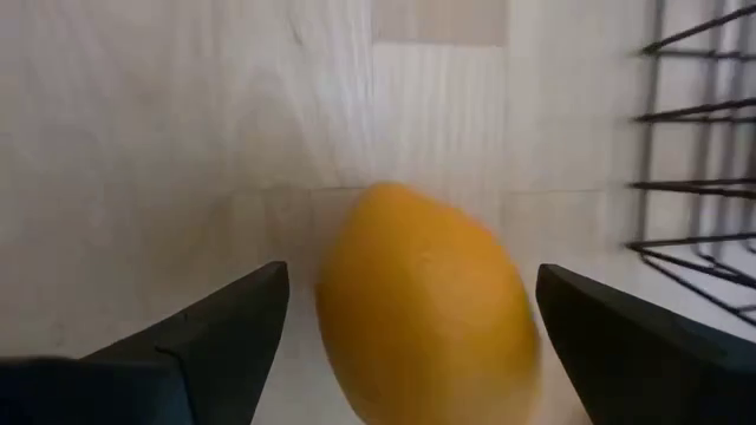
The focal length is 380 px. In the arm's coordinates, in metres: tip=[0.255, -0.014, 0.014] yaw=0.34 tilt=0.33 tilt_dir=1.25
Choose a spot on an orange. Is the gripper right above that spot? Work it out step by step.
Orange: pixel (429, 328)
Going straight down, the gripper lands at: (417, 280)
Gap right in the picture ~ -0.005 m, after correcting for the viewing angle (in raw pixels, the point is right of the landing spot)
Gap up in the picture ~ -0.003 m
Picture right, in the arm's axes = (cos(yaw), sin(yaw)) = (cos(0.34), sin(0.34)) = (0.943, 0.333)
Picture up, in the arm's axes = (-sin(yaw), cos(yaw)) = (-0.333, 0.943)
Move = gap right * picture right + gap up * picture up = -0.005 * (0.943, 0.333) + (-0.003) * (-0.333, 0.943) = (-0.004, -0.004) m
New position = tip + move = (0.255, -0.014) + (-0.004, -0.004) = (0.251, -0.018) m
Length of the move = sqrt((-0.004)**2 + (-0.004)**2) = 0.006 m
Lined up (within 0.02 m)? 0.006 < 0.02, so yes
